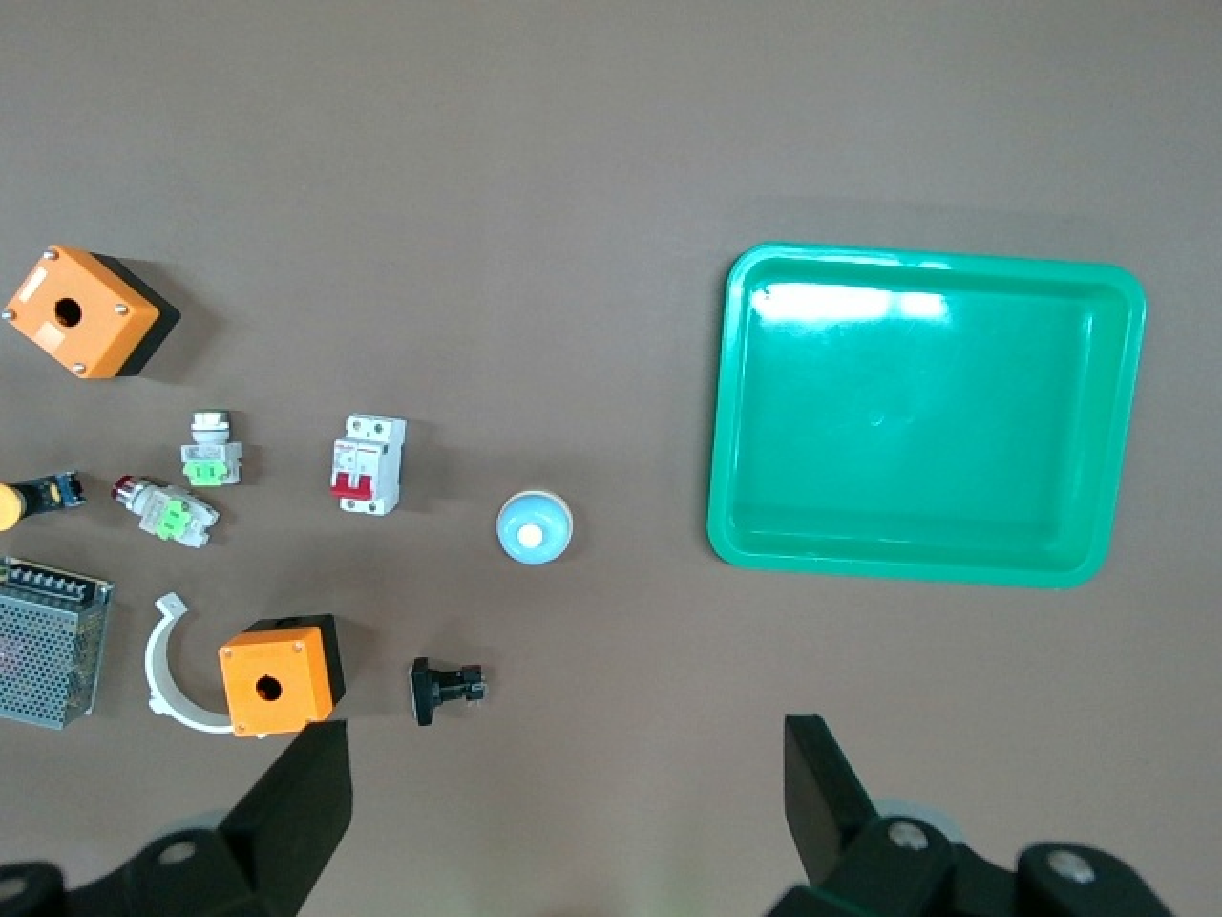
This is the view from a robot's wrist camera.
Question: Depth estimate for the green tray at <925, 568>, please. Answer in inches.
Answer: 24.2

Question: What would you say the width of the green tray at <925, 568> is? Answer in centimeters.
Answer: 33.4

